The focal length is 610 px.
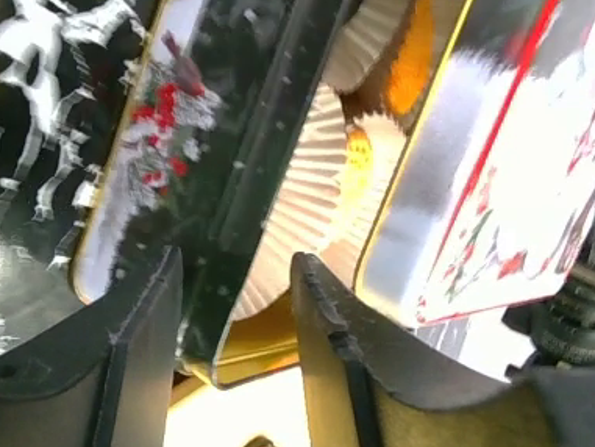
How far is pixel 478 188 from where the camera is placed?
0.135m

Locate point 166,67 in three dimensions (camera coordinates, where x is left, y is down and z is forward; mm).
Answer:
(36, -42, 162)

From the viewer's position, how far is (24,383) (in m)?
0.067

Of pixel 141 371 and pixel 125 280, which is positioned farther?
pixel 125 280

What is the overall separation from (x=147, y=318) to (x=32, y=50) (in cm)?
7.6

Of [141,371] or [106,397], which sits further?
[141,371]

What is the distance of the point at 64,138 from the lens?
153 millimetres

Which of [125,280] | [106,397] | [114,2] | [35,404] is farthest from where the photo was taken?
[114,2]

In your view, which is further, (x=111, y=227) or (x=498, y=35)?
(x=111, y=227)

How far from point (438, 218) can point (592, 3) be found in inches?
2.47

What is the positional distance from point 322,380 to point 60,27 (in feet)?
0.333

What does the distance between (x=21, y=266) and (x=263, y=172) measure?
7.0 cm

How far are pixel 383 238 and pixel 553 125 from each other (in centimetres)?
5.7

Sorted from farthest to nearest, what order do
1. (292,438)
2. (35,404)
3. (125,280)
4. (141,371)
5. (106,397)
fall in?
(292,438) → (125,280) → (141,371) → (106,397) → (35,404)

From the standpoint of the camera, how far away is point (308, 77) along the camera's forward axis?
0.479ft

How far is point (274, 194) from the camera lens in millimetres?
151

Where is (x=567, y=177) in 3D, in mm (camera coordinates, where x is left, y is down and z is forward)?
(-82, -14, 192)

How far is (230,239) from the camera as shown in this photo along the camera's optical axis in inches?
6.10

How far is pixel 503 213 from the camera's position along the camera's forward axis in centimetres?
15.6

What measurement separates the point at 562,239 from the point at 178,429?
6.50 inches

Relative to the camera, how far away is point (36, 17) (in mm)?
133

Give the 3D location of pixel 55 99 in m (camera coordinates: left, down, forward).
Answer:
(0.061, -0.031, 0.146)

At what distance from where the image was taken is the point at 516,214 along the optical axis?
165 millimetres
